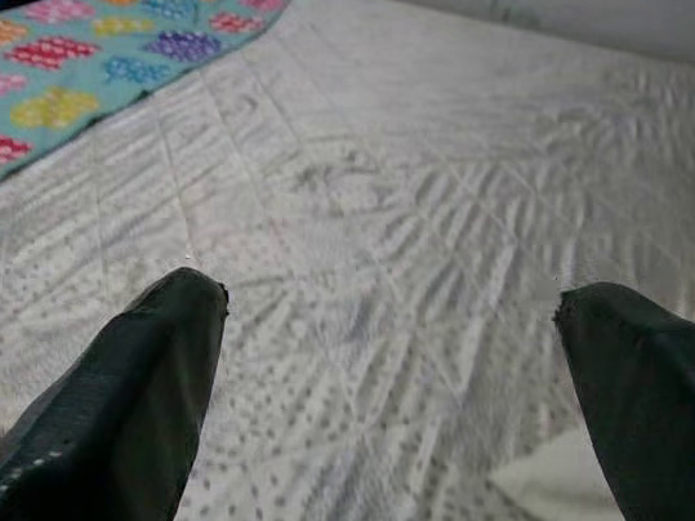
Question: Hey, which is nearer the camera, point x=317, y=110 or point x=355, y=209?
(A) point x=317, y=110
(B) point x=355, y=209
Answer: (B)

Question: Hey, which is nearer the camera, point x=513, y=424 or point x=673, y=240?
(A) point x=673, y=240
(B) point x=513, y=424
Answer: (B)

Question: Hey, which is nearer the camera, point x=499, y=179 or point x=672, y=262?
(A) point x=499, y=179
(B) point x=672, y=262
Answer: (B)

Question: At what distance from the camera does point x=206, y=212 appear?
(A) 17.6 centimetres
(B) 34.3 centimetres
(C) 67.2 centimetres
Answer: (C)

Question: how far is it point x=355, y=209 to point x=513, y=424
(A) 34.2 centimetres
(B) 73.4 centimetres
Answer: (A)

